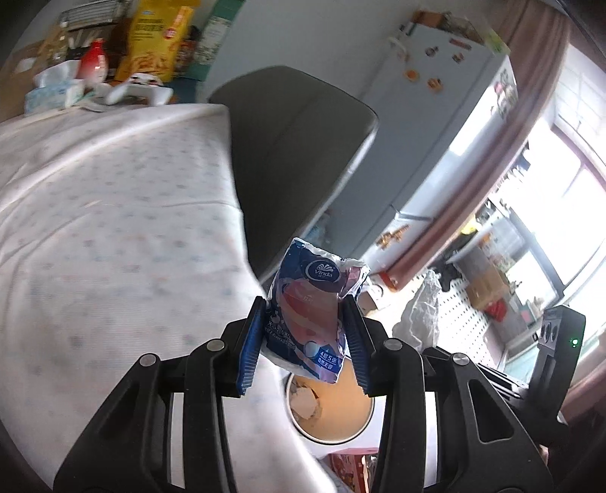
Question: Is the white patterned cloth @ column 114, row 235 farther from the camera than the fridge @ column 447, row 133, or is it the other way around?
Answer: the fridge

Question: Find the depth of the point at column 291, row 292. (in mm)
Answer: 122 millimeters

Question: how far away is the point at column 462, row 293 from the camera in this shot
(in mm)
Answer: 2010 millimeters

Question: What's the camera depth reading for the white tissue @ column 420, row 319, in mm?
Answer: 190 millimeters

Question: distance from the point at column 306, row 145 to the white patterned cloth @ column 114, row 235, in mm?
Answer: 400 millimeters

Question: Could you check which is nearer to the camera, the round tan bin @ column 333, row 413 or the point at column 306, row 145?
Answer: the point at column 306, row 145

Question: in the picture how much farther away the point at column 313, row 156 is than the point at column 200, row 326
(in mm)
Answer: 289 millimeters

